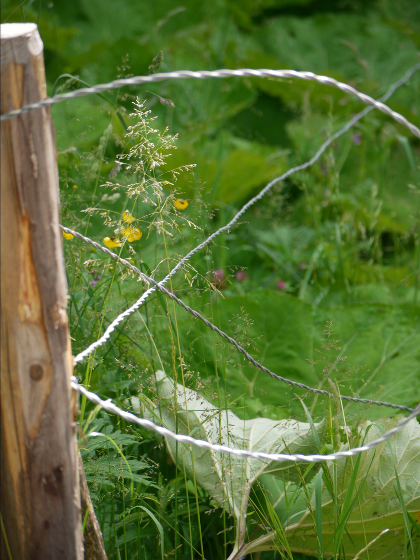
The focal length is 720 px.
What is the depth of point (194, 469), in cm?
100.7
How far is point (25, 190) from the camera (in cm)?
70.2
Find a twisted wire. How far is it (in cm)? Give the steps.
Pixel: (211, 326)
Opposite edges: (63, 228), (410, 410)
Apparent size = √((410 − 63)² + (410 − 228)²) = 392 px
Actual size ≈ 50.0 cm
Depth = focal length × actual size / apparent size = 720 × 50.0 / 392 = 91.8 cm
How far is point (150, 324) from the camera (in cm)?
111.7
